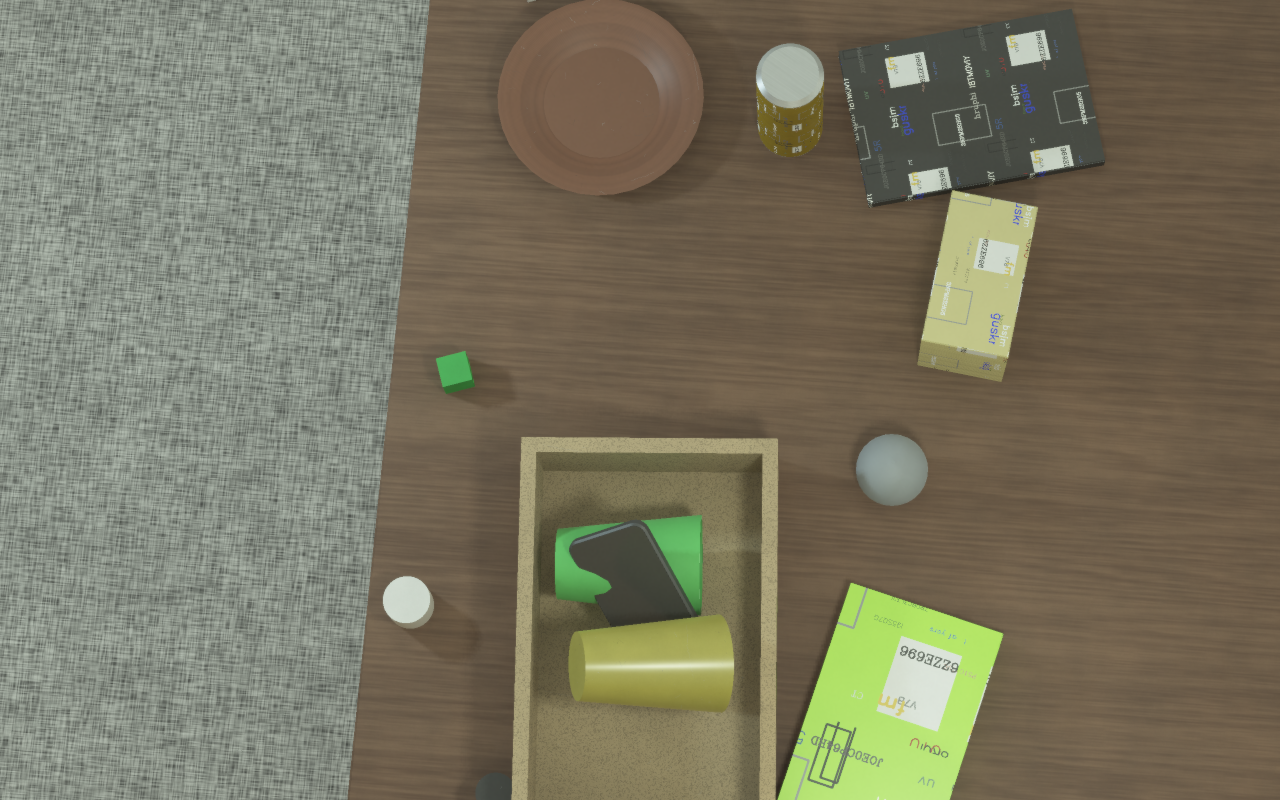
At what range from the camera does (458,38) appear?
256.6 centimetres

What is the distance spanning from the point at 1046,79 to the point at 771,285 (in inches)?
11.11

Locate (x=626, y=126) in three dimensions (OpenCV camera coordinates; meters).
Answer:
(-0.011, -0.225, 2.537)

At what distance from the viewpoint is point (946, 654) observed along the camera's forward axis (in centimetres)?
239.8

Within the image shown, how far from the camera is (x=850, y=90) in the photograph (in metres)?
2.527

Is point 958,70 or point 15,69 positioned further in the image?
point 15,69

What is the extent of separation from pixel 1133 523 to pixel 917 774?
0.882ft

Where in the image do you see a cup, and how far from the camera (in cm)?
(655, 664), 230.8 cm

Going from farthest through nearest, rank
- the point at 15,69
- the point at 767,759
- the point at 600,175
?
the point at 15,69 → the point at 600,175 → the point at 767,759

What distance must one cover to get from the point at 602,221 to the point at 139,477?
1.016 metres

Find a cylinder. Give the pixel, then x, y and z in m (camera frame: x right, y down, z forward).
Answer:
(408, 602), at (-0.182, 0.159, 2.430)

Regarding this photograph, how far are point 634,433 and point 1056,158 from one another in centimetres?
40.9

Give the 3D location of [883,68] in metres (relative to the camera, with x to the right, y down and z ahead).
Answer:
(0.200, -0.272, 2.530)

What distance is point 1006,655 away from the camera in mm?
2426

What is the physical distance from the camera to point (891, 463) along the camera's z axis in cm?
240.8

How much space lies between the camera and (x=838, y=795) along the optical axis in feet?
7.800

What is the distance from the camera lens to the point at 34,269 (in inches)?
134.99

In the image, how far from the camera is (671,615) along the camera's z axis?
7.822 ft

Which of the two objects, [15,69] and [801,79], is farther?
[15,69]
